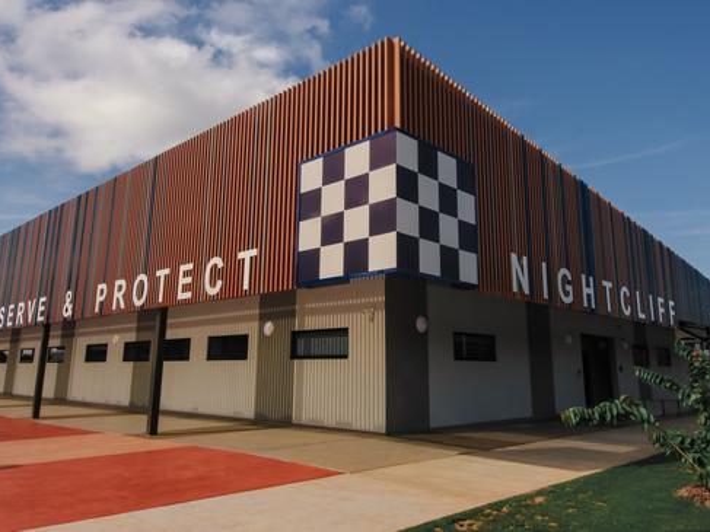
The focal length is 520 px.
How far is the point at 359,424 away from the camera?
13018 millimetres

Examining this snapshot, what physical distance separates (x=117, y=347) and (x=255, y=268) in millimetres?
13632

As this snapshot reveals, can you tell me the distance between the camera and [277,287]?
11.3 meters

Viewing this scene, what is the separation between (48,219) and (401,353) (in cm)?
1773

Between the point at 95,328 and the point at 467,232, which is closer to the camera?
the point at 467,232

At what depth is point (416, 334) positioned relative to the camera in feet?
44.3

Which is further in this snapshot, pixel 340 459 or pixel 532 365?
pixel 532 365

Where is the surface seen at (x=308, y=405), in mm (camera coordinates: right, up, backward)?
(-1278, -3857, -14382)

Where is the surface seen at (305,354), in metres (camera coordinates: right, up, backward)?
(-1.40, -2.52, -14.79)

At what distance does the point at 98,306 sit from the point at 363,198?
1169cm

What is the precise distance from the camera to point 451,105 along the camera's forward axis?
11.7m

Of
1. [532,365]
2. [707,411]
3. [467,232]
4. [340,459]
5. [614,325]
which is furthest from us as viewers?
[614,325]

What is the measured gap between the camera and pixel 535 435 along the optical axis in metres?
13.1

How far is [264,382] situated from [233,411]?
1743 mm

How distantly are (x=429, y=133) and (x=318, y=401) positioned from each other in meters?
7.68

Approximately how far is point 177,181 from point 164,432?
711 cm

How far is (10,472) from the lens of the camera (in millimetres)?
8354

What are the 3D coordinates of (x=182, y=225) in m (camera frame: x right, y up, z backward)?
(-4.82, 1.15, -14.74)

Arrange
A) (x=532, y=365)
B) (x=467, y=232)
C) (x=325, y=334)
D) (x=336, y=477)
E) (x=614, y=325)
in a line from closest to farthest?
(x=336, y=477) → (x=467, y=232) → (x=325, y=334) → (x=532, y=365) → (x=614, y=325)

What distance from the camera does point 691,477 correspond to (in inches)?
298

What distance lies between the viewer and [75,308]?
18636mm

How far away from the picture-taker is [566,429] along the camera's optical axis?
14153 millimetres
